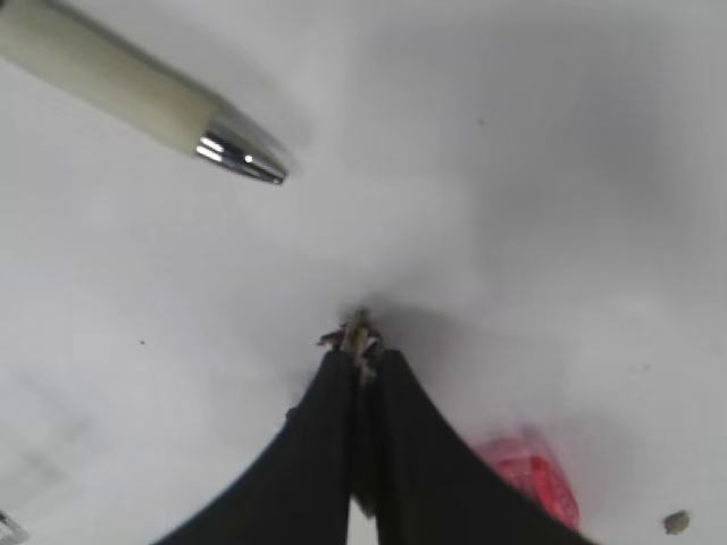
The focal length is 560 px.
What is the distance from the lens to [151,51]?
4.04 inches

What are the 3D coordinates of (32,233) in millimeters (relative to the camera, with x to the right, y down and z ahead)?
(-72, -4, 121)

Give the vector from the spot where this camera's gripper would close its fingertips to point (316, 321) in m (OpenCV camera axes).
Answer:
(-0.010, -0.009, 0.005)

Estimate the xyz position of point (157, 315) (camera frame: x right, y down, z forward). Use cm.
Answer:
(-4.8, 1.5, 12.9)

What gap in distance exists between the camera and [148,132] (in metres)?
0.102

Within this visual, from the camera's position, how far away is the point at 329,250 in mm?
118

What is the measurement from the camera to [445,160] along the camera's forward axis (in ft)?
0.353

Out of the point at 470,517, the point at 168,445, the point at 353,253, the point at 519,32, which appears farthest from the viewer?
the point at 168,445

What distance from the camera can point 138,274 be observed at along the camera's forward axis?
0.407 ft

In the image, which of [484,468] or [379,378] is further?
[379,378]

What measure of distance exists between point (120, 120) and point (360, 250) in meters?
0.053

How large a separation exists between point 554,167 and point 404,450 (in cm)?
6.0

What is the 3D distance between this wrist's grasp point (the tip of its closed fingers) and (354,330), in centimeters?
0.8

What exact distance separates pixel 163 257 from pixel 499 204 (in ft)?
0.237

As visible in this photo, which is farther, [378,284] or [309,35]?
[378,284]

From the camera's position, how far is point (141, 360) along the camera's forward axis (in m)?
0.135

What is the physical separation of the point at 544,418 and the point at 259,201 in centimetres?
8.4

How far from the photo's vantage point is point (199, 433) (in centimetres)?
14.4

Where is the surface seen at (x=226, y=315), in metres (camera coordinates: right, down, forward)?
(-0.032, 0.015, 0.127)

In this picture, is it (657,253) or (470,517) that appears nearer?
(470,517)

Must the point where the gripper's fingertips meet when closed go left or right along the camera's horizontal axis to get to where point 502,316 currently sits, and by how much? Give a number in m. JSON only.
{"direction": "right", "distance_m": 0.031}

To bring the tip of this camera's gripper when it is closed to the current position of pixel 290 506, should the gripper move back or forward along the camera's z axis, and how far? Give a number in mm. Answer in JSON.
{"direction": "back", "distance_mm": 55}

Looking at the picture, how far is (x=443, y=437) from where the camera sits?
0.083m

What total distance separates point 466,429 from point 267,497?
0.079 m

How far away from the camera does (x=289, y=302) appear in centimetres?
12.4

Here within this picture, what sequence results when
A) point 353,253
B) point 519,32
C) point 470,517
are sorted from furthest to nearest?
point 353,253 → point 519,32 → point 470,517
